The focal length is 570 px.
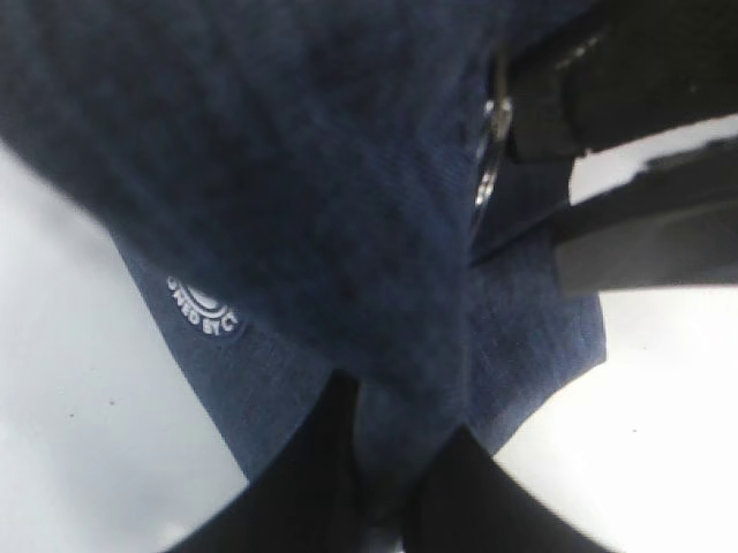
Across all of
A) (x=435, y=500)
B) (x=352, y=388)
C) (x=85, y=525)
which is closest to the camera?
(x=435, y=500)

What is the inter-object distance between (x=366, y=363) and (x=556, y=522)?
0.160ft

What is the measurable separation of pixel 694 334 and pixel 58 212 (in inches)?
10.69

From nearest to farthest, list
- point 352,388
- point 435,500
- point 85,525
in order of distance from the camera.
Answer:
point 435,500, point 352,388, point 85,525

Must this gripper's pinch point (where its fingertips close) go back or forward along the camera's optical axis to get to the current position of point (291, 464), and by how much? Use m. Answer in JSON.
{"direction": "back", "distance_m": 0.039}

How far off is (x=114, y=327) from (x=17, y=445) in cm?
4.9

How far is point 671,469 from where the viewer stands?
0.210 metres

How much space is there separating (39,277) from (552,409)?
0.673 ft

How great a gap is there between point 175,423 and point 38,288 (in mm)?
78

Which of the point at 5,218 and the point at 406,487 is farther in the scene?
the point at 5,218

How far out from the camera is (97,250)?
232mm

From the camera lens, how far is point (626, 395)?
0.224 m

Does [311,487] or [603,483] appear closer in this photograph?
[311,487]

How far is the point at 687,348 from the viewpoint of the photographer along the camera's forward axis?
238 mm

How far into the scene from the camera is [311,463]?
8.1 centimetres

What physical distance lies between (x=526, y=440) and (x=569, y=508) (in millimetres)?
26

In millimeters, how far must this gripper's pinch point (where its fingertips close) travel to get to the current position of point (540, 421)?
116

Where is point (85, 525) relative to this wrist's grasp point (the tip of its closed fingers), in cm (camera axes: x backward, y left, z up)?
(-6.1, 9.2, -5.3)

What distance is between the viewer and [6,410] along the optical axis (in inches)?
7.75

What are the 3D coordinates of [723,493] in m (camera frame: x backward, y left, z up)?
(-0.208, -0.129, -0.086)

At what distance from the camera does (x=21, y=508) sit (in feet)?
0.597

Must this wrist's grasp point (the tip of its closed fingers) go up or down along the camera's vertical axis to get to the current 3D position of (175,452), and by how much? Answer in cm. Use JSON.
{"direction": "down", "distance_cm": 3.5}

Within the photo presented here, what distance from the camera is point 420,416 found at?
0.311ft

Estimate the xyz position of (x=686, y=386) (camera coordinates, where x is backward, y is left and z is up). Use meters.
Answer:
(-0.228, -0.126, -0.051)

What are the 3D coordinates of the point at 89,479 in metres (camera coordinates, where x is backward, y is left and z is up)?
(-0.188, 0.092, -0.073)

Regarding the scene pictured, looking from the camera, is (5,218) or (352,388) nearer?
(352,388)

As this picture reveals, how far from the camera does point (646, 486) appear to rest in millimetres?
206
